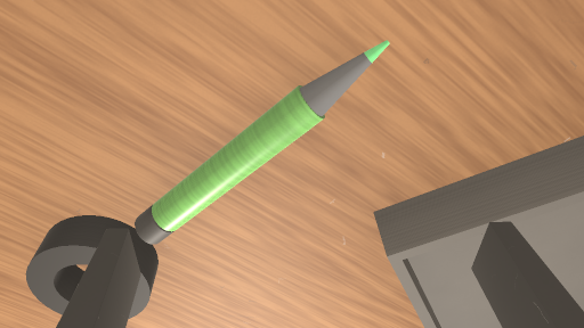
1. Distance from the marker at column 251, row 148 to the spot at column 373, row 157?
It's about 0.054 metres.
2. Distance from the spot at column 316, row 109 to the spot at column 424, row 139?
It's about 0.053 metres.
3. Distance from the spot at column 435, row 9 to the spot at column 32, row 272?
It's about 0.198 metres.
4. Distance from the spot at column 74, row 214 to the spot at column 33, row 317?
It's about 0.091 metres.
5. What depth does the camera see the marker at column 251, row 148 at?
Around 0.157 metres.
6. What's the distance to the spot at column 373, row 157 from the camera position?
The spot at column 373, row 157 sits about 0.180 metres away.
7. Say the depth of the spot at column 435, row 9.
Looks like 0.146 metres.
